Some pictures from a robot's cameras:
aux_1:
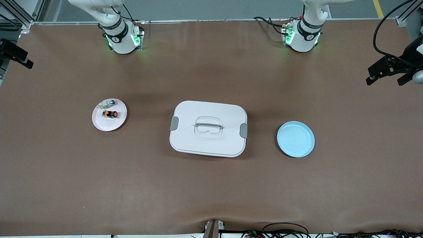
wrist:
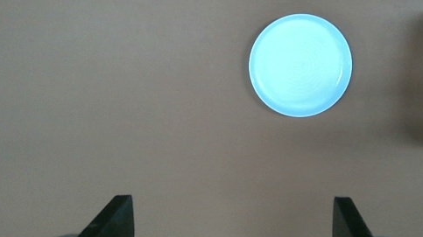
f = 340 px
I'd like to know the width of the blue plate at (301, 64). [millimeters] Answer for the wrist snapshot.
189

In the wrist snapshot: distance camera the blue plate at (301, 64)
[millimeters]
625

